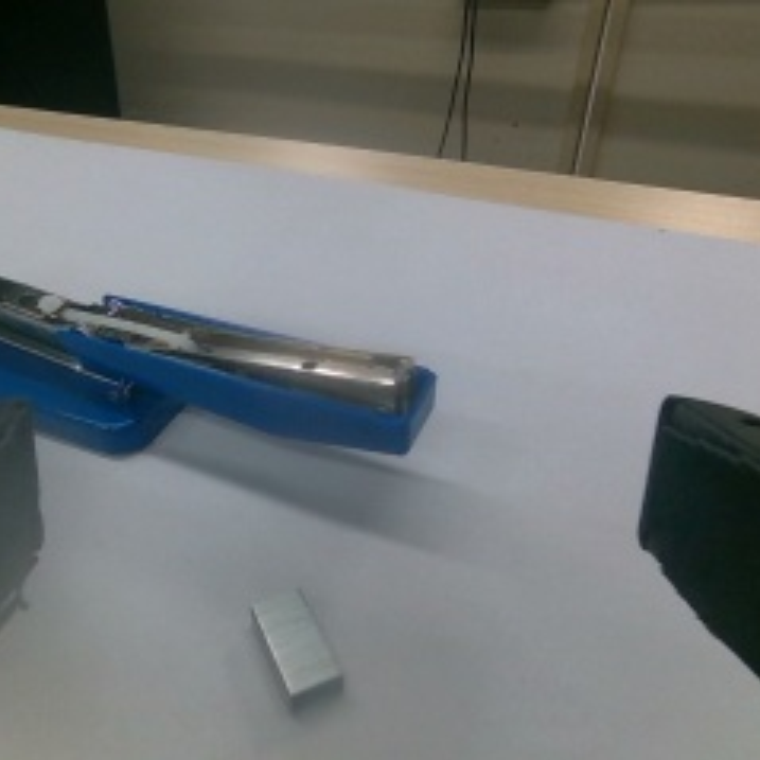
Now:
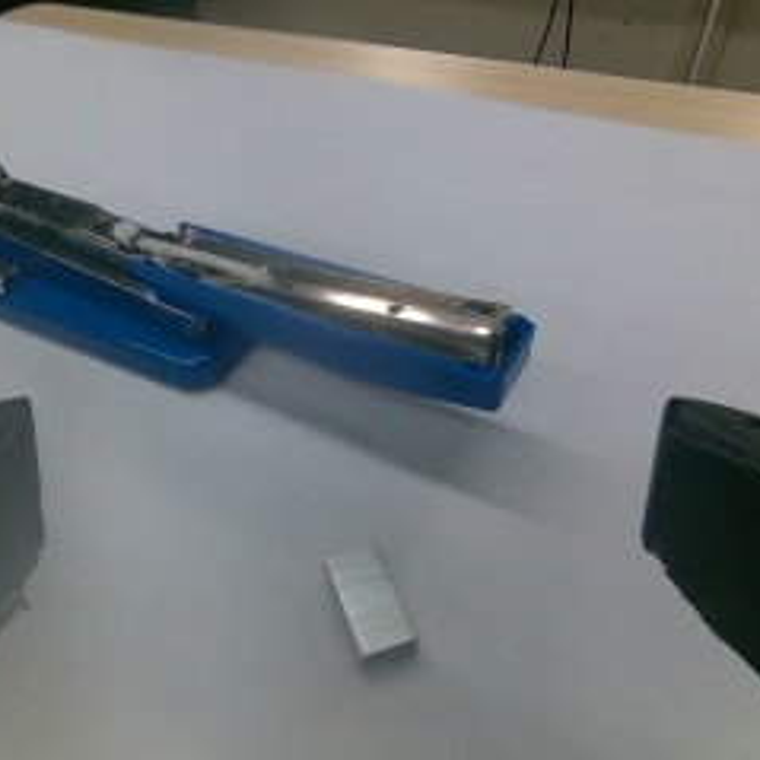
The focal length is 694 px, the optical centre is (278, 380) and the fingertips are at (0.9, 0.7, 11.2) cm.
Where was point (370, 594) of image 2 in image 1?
[296, 635]
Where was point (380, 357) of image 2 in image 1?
[297, 410]
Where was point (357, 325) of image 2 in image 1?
[275, 382]
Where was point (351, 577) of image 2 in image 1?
[277, 619]
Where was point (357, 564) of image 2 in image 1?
[283, 607]
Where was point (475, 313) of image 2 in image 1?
[382, 367]
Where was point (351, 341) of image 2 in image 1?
[270, 397]
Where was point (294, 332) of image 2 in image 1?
[216, 392]
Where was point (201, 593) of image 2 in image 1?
[129, 647]
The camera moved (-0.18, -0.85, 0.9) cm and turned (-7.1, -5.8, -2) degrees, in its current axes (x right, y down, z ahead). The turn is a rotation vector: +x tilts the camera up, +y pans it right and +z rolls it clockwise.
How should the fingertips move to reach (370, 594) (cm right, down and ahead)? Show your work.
Same point in image 1: (296, 635)
Lens distortion: small
Corrected for the turn = (296, 635) rotated by (7.1, 5.8, 2) degrees = (358, 544)
Shift in y = 544 - 594 = -50 px
Pixels from centre = 544 - 380 = 164 px
Depth = (focal length * move down - pixels from centre * move ahead) / shift = (694 * (-0.85) - 164 * 0.9) / (-50) = (-589.9 - 147.6) / (-50) = -737.5 / (-50) = 14.8 cm
Right of the camera = (x - centre x) * depth / focal length = (370 - 278) * 14.8 / 694 = 2.0 cm
Down from the camera = (y - centre y) * depth / focal length = (594 - 380) * 14.8 / 694 = 4.6 cm
From the fingertips = (right, down, depth) - fingertips = (2.0, 4.6, 14.8) - (0.9, 0.7, 11.2) = (1.1, 3.9, 3.6) cm
Between the fingers? no
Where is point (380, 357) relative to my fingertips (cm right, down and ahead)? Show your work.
Same point in image 1: (297, 410)
Lens distortion: small
Corrected for the turn = (297, 410) rotated by (7.1, 5.8, 2) degrees = (368, 326)
Shift in y = 326 - 357 = -31 px
Pixels from centre = 326 - 380 = -54 px
Depth = (focal length * move down - pixels from centre * move ahead) / shift = (694 * (-0.85) - (-54) * 0.9) / (-31) = (-589.9 - (-48.6)) / (-31) = -541.3 / (-31) = 17.5 cm
Right of the camera = (x - centre x) * depth / focal length = (380 - 278) * 17.5 / 694 = 2.6 cm
Down from the camera = (y - centre y) * depth / focal length = (357 - 380) * 17.5 / 694 = -0.6 cm
From the fingertips = (right, down, depth) - fingertips = (2.6, -0.6, 17.5) - (0.9, 0.7, 11.2) = (1.7, -1.3, 6.3) cm
Between the fingers? no
